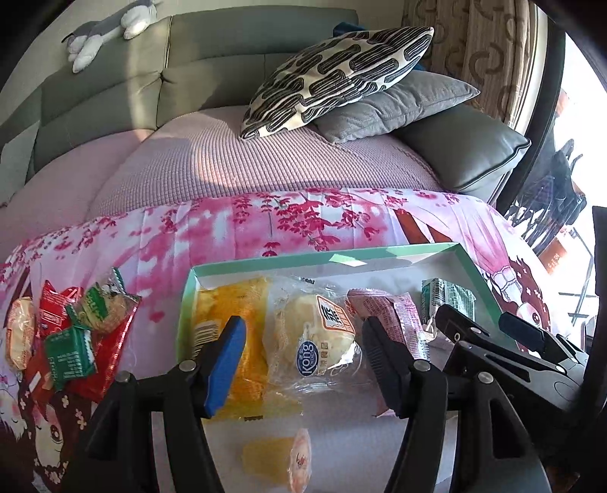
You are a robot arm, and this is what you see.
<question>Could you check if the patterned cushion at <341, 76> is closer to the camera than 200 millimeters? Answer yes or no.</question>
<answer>No</answer>
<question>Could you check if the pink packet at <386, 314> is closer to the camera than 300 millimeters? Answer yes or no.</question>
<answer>Yes</answer>
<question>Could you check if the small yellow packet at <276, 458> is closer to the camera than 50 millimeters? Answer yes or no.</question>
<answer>No</answer>
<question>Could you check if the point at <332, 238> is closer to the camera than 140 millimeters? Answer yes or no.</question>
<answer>No</answer>
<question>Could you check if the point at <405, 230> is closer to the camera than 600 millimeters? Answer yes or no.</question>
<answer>Yes</answer>
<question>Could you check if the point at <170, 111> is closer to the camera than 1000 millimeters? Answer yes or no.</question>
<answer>Yes</answer>
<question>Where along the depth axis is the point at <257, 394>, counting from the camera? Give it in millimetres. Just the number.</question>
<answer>118</answer>
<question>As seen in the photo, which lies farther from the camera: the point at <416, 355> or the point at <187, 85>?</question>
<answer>point at <187, 85></answer>
